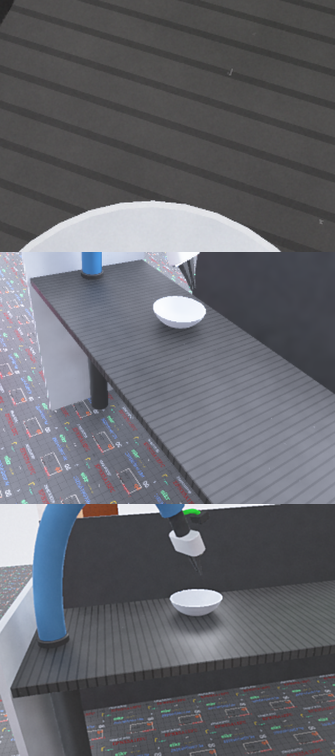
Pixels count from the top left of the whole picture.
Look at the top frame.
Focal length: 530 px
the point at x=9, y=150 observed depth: 315 millimeters
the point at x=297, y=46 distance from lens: 345 millimeters
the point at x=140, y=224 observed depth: 259 millimeters
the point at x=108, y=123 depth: 323 millimeters
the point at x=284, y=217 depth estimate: 301 millimeters
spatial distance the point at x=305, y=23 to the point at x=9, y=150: 205 millimeters
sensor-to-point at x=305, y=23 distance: 352 millimeters
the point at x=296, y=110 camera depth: 327 millimeters
